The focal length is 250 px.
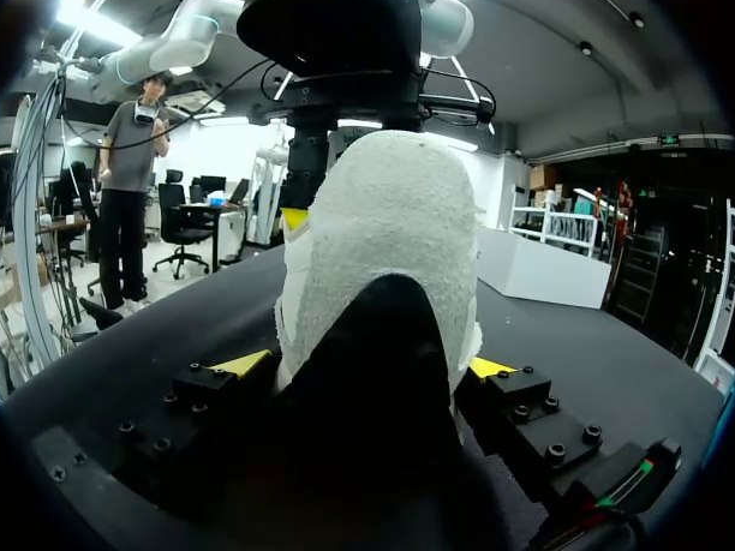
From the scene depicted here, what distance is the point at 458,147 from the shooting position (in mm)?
4285

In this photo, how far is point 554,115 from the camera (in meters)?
2.85

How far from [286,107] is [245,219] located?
86.98 inches

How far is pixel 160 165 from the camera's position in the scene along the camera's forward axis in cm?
382.6

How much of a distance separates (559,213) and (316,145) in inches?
162.38

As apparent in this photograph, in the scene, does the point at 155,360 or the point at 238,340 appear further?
the point at 238,340

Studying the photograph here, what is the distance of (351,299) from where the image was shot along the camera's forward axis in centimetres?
7.0

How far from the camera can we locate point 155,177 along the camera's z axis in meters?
3.69

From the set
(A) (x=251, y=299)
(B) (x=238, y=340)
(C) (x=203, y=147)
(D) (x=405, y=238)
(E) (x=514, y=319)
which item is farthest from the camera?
(C) (x=203, y=147)

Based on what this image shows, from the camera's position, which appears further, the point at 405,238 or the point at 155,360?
the point at 155,360

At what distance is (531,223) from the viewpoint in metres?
3.98

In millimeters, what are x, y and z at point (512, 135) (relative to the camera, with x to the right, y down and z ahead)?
(3028, -2885, 4058)

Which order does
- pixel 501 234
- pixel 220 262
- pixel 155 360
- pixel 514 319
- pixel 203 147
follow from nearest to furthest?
pixel 155 360, pixel 514 319, pixel 501 234, pixel 220 262, pixel 203 147

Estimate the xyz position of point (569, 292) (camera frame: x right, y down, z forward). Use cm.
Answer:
(38.1, 3.5, 36.7)

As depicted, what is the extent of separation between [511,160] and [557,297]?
516.8 cm

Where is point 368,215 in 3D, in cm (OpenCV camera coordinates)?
(0.0, -1.7, 7.1)

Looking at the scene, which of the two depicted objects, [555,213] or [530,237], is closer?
[555,213]

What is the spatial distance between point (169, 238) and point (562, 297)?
288.1 cm

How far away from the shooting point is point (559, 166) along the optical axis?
3.48 metres

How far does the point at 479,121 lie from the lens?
4.03 inches

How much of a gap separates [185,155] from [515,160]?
274.25 inches

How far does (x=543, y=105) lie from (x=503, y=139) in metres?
1.36

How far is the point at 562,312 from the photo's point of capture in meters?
0.32
